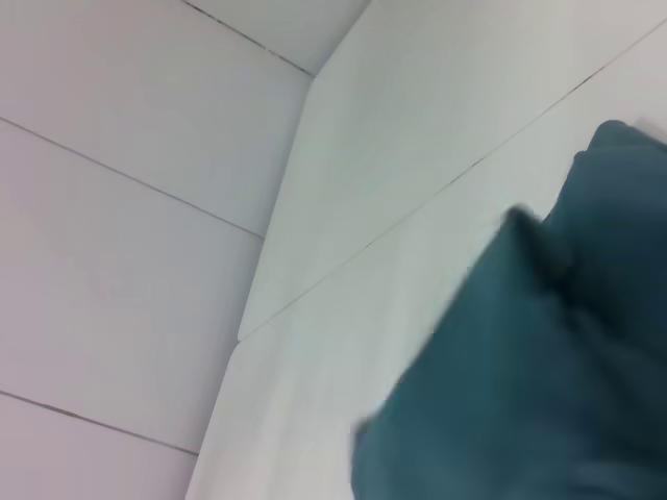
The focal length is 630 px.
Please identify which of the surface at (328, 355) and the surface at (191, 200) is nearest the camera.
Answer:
The surface at (328, 355) is closer to the camera.
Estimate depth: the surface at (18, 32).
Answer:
1.035 m or so.
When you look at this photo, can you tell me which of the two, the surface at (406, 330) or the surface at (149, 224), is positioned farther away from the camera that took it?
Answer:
The surface at (149, 224) is further.
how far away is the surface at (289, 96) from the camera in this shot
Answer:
I'd say 1.281 m.
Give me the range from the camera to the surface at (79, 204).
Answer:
1.002 m.
